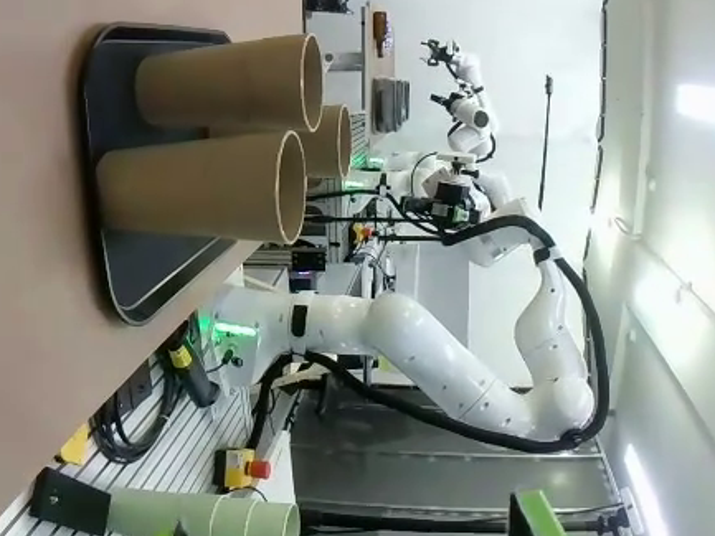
the spot at pixel [677, 409] depth estimate - 312 centimetres
the spot at pixel [245, 340] depth (from camera) - 100 centimetres
point-to-point distance the spot at pixel [255, 358]–the spot at pixel [218, 332] - 8 centimetres
